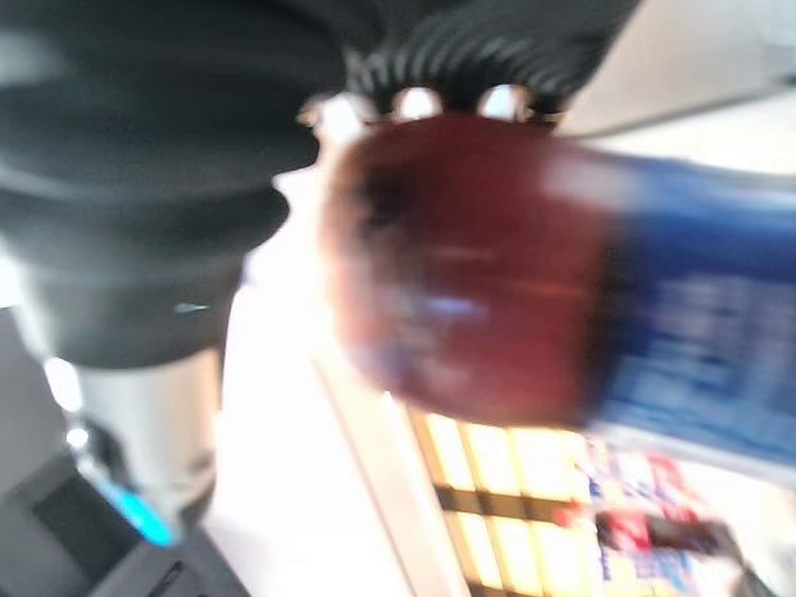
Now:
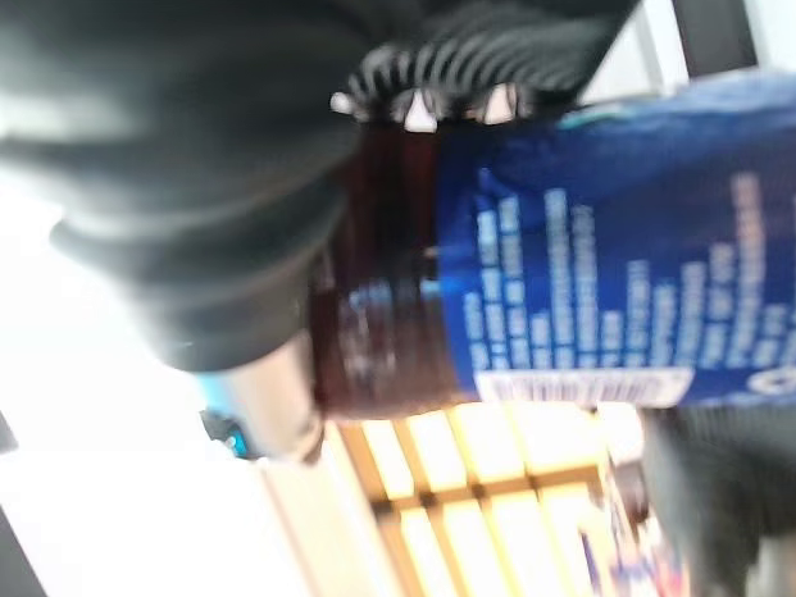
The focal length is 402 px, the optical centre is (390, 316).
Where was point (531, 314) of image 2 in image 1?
moved
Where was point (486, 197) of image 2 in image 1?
moved
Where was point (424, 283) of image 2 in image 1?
moved
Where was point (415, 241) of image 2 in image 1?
moved
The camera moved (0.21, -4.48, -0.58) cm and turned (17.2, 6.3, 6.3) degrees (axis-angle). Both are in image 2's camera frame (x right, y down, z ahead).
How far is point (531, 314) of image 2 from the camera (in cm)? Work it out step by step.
Match in image 1: it moved, so can't triangulate
Estimated depth: about 7.5 cm
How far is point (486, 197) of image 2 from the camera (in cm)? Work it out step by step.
Match in image 1: it moved, so can't triangulate
Estimated depth: about 7.5 cm
